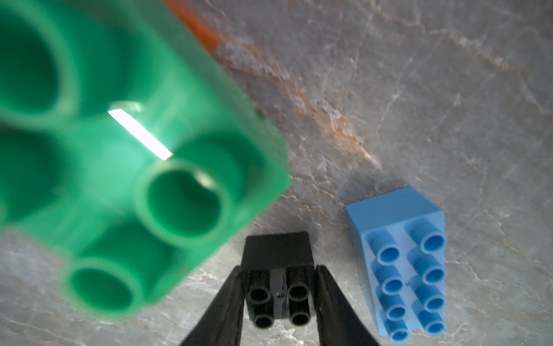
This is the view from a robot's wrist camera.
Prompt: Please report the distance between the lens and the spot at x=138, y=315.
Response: 12cm

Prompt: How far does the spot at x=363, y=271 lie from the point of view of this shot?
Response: 9cm

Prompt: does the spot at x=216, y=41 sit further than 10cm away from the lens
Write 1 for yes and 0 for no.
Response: 0

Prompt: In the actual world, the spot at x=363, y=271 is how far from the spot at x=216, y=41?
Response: 11cm

